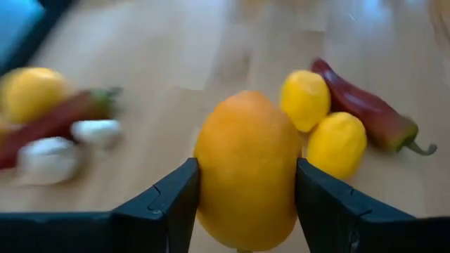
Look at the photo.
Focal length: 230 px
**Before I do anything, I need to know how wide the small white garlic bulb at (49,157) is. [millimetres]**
59

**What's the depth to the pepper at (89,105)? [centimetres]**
23.7

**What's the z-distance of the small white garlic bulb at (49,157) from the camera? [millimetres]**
208

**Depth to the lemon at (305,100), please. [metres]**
0.216

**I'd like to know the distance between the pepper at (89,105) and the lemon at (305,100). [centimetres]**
21.9

